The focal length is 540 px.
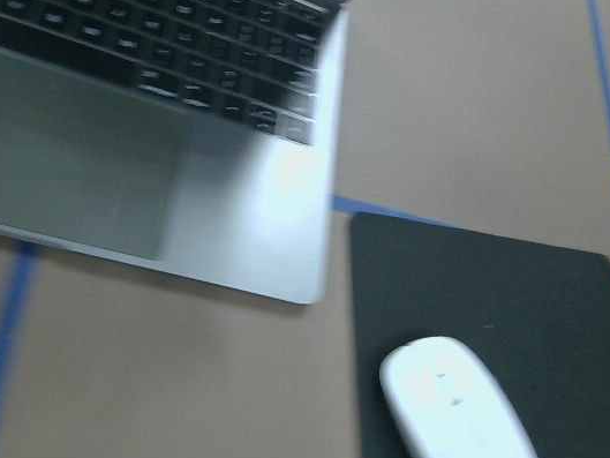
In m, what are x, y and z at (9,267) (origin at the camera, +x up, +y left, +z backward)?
(-0.017, 0.133, -0.236)

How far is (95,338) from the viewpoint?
0.241 meters

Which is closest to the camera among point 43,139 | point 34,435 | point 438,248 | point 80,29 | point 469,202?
point 34,435

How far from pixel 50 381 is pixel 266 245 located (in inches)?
4.67

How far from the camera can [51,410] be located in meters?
0.226

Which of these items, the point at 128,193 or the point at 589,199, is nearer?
the point at 128,193

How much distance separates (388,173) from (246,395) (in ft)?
0.521

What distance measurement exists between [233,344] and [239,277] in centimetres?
3.3

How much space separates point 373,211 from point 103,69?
0.170m

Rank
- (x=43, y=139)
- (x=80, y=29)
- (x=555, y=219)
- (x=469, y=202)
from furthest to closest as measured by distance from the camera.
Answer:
1. (x=555, y=219)
2. (x=469, y=202)
3. (x=80, y=29)
4. (x=43, y=139)

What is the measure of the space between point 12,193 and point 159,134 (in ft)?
0.250

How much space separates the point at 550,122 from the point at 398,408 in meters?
0.258

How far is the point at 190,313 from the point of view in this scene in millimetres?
260

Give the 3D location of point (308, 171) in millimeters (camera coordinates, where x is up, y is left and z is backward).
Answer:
(33, -2, -305)

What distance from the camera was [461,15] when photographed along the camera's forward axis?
1.344 ft

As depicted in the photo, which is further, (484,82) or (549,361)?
(484,82)

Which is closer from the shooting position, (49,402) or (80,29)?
(49,402)

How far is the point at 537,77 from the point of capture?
1.377 feet

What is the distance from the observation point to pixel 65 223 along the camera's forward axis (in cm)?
24.6

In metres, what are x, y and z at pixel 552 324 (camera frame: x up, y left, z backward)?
(-0.060, -0.156, -0.343)

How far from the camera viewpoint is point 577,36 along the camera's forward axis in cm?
45.7

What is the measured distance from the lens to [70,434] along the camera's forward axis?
0.741ft

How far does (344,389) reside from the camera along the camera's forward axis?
278 mm
